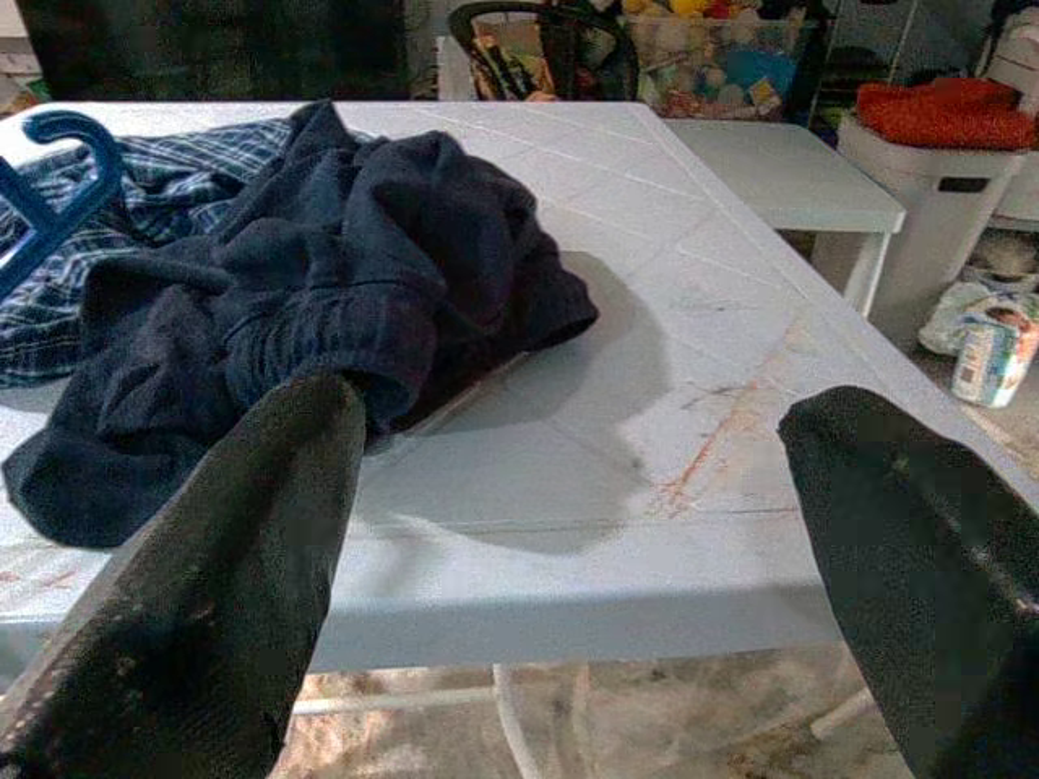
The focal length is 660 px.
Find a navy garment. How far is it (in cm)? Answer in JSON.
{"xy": [395, 266], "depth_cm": 24.9}
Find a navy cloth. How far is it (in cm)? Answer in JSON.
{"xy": [182, 179], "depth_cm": 39.8}
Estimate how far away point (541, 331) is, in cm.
32.2
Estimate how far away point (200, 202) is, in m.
0.39
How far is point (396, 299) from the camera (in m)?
0.24
